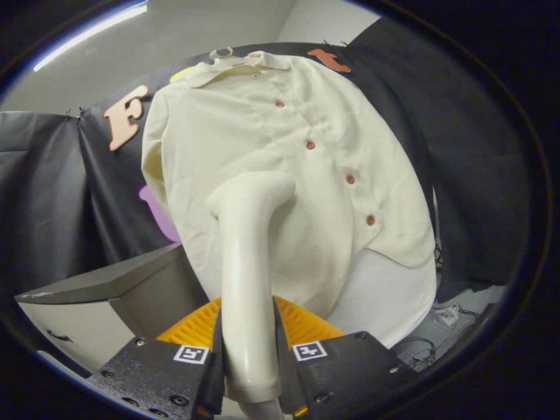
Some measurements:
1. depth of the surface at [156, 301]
Around 13.2 centimetres.
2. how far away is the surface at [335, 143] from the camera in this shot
Around 27.4 centimetres.
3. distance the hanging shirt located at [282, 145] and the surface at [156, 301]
Around 26.9 centimetres.
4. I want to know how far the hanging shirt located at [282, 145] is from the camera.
Around 26.1 centimetres.
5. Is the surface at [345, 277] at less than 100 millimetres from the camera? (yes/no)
No.
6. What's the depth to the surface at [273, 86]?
Around 27.5 centimetres.
